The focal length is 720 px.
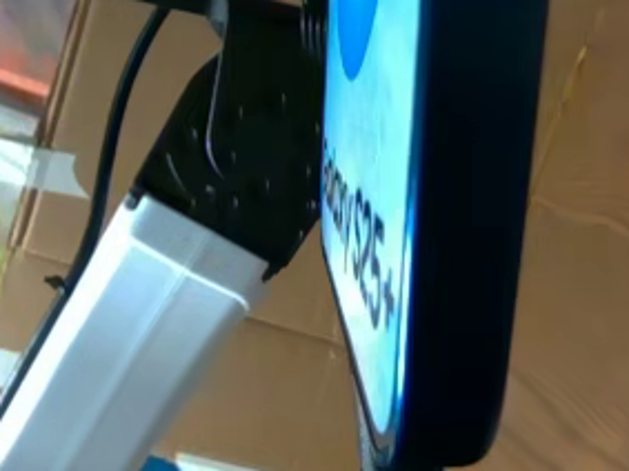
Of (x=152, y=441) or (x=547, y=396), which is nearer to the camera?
(x=152, y=441)

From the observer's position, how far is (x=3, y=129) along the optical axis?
36.55 inches

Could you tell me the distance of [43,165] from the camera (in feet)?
2.989

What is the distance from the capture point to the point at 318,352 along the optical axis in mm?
963

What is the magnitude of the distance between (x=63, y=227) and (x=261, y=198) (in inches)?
29.35

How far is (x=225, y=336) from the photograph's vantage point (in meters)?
0.256

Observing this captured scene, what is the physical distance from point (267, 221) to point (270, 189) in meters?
0.011

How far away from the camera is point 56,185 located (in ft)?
2.997

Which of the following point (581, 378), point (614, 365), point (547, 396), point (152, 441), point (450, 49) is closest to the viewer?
point (450, 49)

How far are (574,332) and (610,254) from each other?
0.286ft

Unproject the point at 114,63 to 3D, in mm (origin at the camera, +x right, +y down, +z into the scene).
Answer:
(-237, -205, 894)

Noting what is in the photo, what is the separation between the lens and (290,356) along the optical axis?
3.150ft

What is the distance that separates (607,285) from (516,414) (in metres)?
0.189

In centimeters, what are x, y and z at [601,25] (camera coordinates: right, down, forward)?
(35.8, -26.1, 88.2)

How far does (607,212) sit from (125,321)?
60.2 centimetres

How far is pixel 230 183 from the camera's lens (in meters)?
0.230

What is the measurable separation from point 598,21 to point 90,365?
0.836m

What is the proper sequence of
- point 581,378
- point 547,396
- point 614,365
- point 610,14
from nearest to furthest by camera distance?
1. point 614,365
2. point 581,378
3. point 547,396
4. point 610,14

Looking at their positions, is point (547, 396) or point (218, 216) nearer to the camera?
point (218, 216)

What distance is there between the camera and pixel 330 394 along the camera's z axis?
3.193 feet

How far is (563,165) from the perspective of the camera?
0.863 m

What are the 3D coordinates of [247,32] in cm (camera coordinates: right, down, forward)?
(-1.9, -5.9, 21.6)
